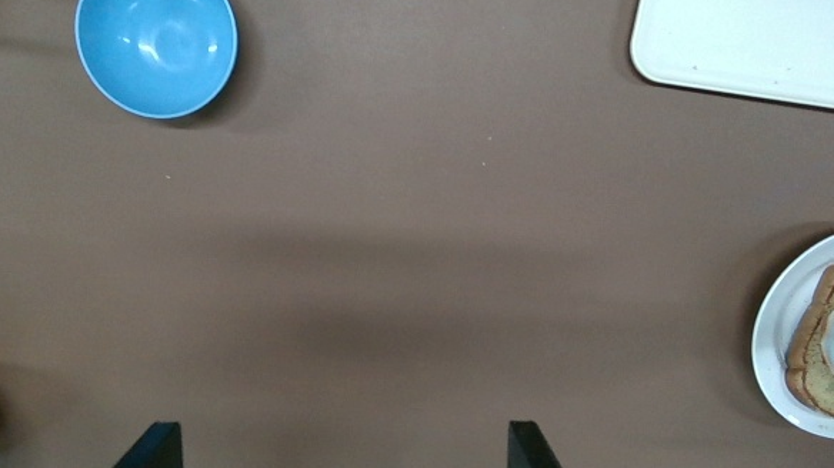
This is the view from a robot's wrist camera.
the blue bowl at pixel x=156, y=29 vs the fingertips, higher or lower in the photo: higher
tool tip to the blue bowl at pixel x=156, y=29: 45 centimeters
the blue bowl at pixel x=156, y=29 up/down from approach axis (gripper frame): 21 centimeters up
